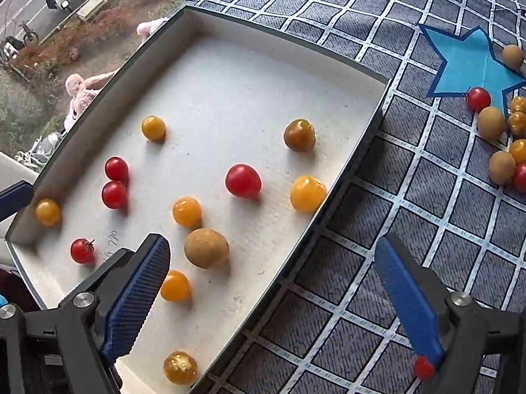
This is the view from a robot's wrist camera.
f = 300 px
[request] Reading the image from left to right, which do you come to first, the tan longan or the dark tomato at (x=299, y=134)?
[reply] The tan longan.
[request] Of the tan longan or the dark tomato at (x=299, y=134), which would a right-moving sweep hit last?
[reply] The dark tomato.
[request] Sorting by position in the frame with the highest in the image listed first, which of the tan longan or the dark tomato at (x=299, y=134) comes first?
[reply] The dark tomato.
